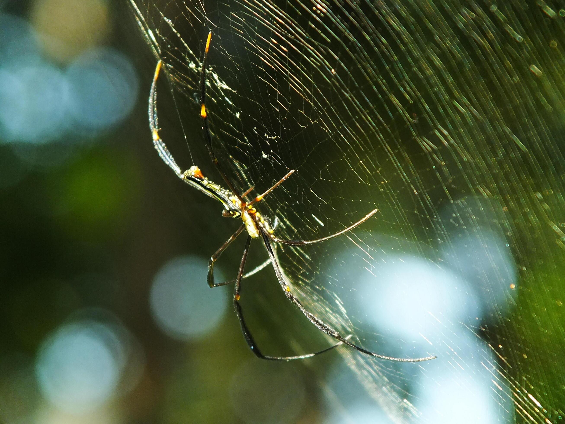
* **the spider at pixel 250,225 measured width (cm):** 5.1
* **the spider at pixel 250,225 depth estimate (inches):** 4.8
